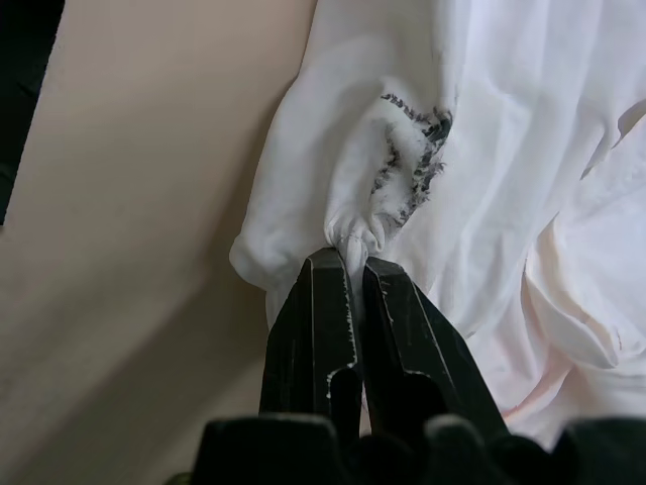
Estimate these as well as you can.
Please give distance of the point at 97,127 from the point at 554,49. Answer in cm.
14.4 cm

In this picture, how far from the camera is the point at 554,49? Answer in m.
0.130 m

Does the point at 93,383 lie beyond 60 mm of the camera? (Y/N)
Y

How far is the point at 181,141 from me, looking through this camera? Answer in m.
0.114 m

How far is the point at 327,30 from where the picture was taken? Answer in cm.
10.9 cm

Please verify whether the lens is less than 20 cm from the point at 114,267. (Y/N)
Y

